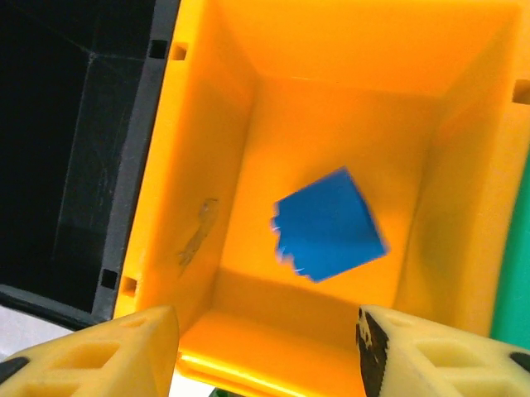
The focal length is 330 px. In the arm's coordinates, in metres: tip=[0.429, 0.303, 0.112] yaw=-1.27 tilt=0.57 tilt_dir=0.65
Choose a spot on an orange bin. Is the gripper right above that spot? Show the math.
Orange bin: pixel (446, 208)
Spot straight below the gripper: (300, 273)
Offset right in the image ≈ 0.061 m
Offset up in the image ≈ 0.034 m
Image right, in the arm's axes = (cos(yaw), sin(yaw)) = (cos(-1.27), sin(-1.27)) = (0.296, -0.955)
Image up, in the arm's axes = (-sin(yaw), cos(yaw)) = (0.955, 0.296)
Move = offset right × image right + offset up × image up = 0.061 × (0.296, -0.955) + 0.034 × (0.955, 0.296) = (0.051, -0.048) m
Goal = tip + move = (0.429, 0.303) + (0.051, -0.048) = (0.480, 0.255) m
Length of the move = √(0.051² + (-0.048)²) = 0.070 m
Lined up (within 0.02 m)? 0.070 ≥ 0.02, so no
